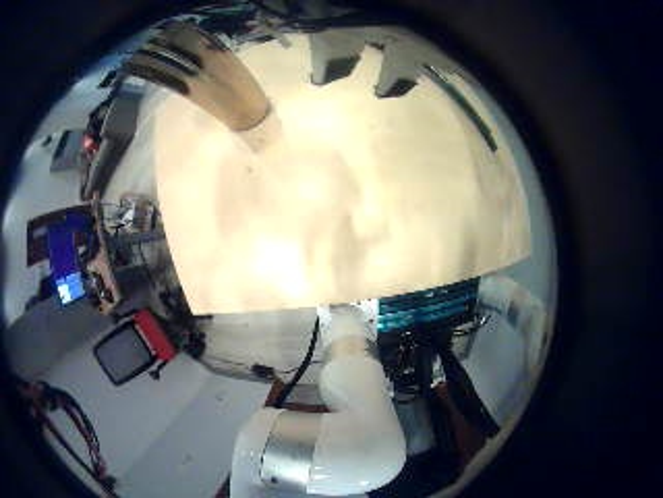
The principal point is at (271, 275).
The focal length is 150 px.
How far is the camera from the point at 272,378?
1520mm

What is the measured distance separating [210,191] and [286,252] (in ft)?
0.725

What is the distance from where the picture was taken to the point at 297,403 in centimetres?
128.3

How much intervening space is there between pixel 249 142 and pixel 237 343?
1.682 meters

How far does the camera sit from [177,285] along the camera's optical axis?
165.5 cm

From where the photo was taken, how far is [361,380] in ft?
0.482

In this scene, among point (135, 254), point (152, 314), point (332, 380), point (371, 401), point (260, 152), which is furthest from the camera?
point (135, 254)

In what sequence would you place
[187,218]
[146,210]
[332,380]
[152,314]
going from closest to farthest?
[332,380], [187,218], [152,314], [146,210]

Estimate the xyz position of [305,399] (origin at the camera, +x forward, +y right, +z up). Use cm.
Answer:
(133.3, 34.0, -129.0)

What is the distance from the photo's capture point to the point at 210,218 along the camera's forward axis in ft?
1.077

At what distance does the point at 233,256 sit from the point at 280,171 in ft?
0.660

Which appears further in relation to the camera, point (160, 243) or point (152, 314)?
point (160, 243)

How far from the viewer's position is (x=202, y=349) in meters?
1.690

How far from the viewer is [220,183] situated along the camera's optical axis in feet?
0.965

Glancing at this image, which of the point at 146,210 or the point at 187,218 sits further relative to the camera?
the point at 146,210

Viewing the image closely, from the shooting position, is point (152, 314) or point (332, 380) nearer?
point (332, 380)

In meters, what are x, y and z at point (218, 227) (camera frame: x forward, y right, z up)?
(0.328, -0.122, 0.110)

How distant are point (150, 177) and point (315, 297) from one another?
2.315m

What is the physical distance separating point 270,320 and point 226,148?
126.5cm

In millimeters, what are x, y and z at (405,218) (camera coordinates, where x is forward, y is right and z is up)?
(207, 229, 100)

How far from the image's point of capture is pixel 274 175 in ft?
0.845

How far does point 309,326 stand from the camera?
1238 millimetres

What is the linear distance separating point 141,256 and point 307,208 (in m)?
2.206
